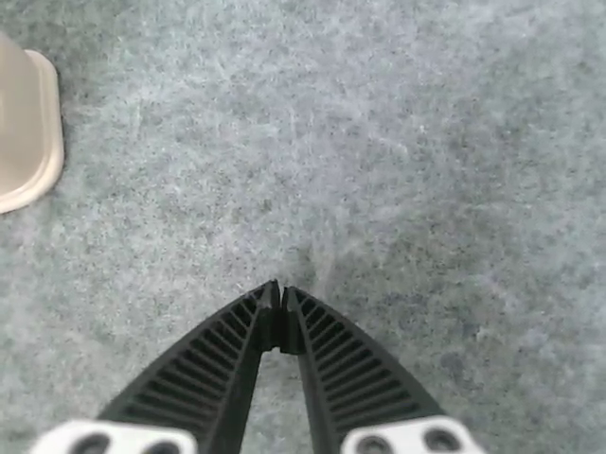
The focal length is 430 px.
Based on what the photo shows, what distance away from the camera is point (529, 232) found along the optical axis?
0.138m

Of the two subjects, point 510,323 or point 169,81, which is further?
point 169,81

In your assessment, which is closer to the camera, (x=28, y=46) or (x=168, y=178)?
(x=168, y=178)

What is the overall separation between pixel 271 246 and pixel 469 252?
2.59 inches

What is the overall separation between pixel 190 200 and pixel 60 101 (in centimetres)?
7.3

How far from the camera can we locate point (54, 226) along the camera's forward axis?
0.523 ft

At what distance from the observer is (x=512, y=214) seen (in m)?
0.140

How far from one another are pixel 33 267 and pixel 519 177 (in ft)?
0.571

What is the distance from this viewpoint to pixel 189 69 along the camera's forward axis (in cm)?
17.1

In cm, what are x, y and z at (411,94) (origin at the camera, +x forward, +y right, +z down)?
(15.7, 3.7, -4.9)

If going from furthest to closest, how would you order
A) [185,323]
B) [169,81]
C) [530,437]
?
[169,81] > [185,323] > [530,437]

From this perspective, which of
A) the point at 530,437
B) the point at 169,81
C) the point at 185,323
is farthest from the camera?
the point at 169,81

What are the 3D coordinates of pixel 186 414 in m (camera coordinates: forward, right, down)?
(0.081, -0.024, 0.035)

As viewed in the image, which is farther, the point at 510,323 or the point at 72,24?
the point at 72,24

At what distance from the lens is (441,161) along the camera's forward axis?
148 mm

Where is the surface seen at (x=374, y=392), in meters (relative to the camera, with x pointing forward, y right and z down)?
(0.085, 0.013, 0.033)

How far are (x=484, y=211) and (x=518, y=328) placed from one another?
3.8 cm

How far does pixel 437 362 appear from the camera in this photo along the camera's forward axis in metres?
0.131

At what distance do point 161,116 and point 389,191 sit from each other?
0.093 m

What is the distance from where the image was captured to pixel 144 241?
15.4 centimetres

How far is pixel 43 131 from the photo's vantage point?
15.8 centimetres

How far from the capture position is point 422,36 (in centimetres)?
16.3
